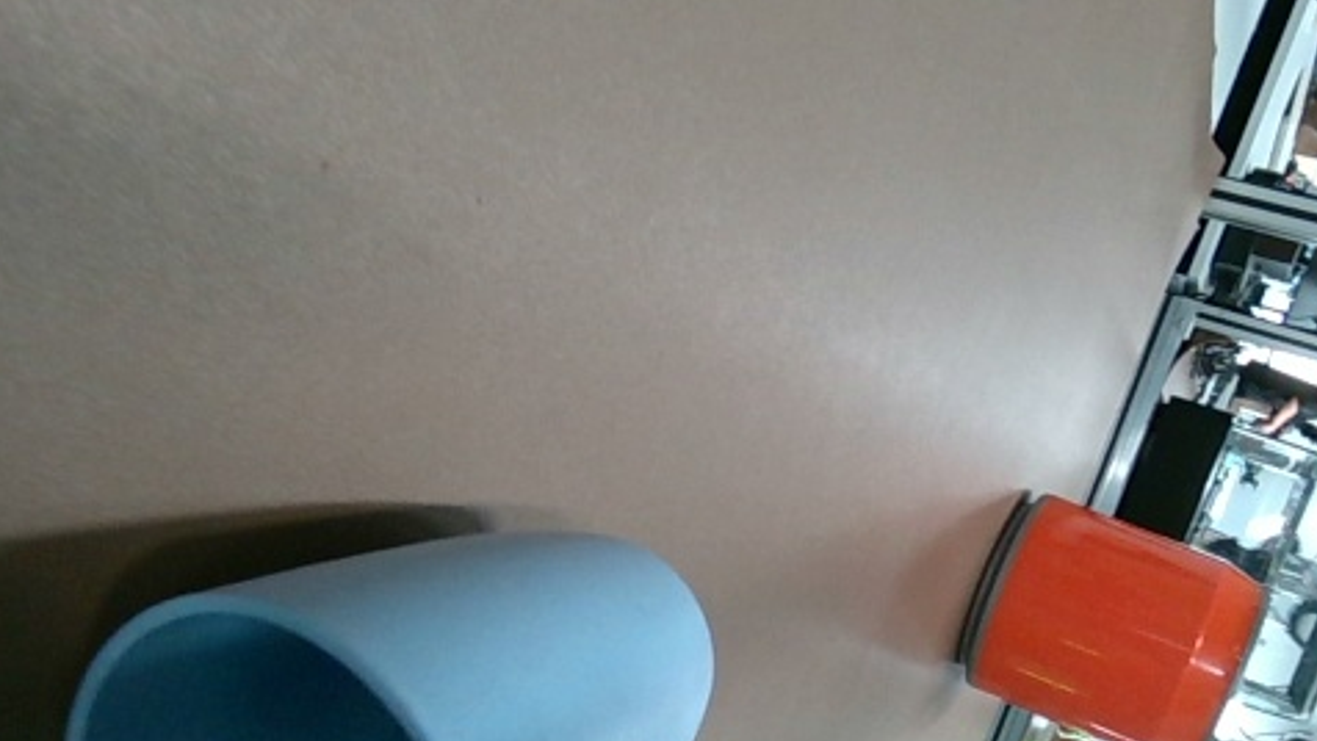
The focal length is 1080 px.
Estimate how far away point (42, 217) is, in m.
0.132
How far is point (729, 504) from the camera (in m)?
0.356
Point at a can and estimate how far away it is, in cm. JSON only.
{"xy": [1113, 629], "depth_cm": 81.3}
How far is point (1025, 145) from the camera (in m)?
0.519
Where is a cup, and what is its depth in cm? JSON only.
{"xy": [408, 728], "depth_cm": 13.9}
